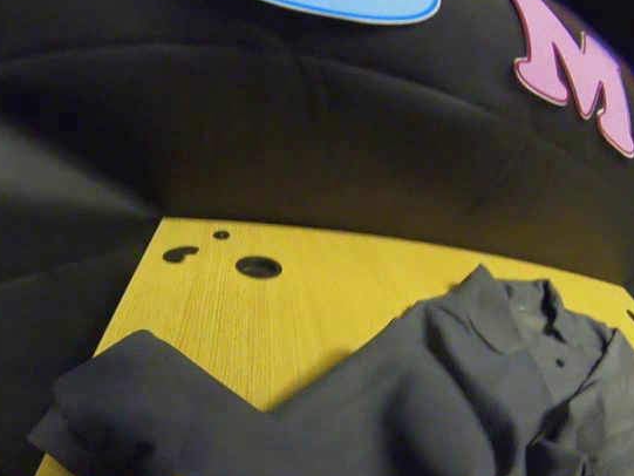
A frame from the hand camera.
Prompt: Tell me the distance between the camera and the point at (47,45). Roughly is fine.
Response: 11 inches

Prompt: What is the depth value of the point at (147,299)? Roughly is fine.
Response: 13 inches

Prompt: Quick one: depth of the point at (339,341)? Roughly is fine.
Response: 13 inches

